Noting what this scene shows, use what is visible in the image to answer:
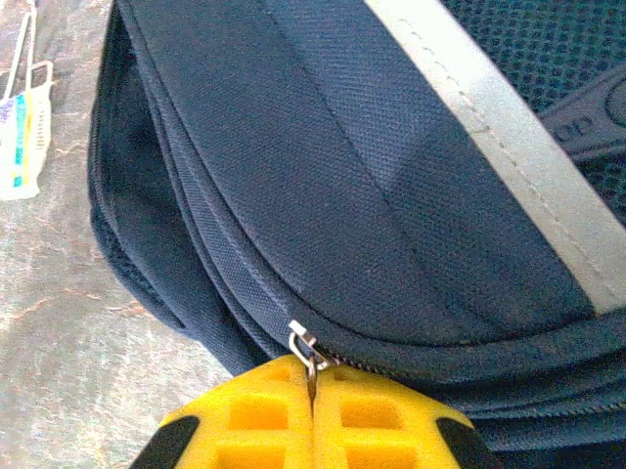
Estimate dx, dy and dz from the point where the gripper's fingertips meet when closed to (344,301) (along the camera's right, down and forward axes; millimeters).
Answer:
(5, -20, -13)

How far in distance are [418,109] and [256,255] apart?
48mm

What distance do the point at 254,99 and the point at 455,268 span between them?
6.2 cm

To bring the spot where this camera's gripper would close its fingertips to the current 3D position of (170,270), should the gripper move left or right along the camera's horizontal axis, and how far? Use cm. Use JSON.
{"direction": "left", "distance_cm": 5.0}

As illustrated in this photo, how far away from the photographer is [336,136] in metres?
0.09

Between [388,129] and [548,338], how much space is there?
51 mm

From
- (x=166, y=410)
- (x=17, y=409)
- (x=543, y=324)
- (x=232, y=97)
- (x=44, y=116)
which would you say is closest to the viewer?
(x=543, y=324)

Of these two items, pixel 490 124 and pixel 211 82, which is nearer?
pixel 490 124

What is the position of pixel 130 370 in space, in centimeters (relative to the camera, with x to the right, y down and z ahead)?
(-11.1, 8.3, 22.5)

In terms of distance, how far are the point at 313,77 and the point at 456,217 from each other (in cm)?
4.8

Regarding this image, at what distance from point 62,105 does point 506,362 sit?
0.37 metres

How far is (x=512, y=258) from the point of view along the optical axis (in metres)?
0.07

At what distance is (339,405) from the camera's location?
2.70 inches

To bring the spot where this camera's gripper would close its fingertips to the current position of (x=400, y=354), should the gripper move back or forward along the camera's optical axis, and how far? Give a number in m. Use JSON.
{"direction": "back", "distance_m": 0.019}

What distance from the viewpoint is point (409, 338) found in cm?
7.6

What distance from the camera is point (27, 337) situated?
27.5 cm

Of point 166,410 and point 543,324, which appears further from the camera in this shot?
point 166,410

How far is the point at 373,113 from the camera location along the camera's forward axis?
0.08 meters

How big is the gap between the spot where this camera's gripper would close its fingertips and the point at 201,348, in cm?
13.1

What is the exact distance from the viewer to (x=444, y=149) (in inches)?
3.08

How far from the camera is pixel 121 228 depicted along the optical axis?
0.463ft

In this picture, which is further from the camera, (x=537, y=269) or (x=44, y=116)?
(x=44, y=116)

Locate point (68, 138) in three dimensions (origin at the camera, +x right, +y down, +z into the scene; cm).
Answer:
(-19.6, -7.3, 29.9)

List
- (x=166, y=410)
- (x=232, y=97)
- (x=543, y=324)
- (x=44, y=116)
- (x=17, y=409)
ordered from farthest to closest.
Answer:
1. (x=44, y=116)
2. (x=17, y=409)
3. (x=166, y=410)
4. (x=232, y=97)
5. (x=543, y=324)

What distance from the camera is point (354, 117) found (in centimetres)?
8.7

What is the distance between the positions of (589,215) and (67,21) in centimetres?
42.0

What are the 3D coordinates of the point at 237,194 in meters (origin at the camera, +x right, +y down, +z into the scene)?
(-0.019, -0.009, 0.091)
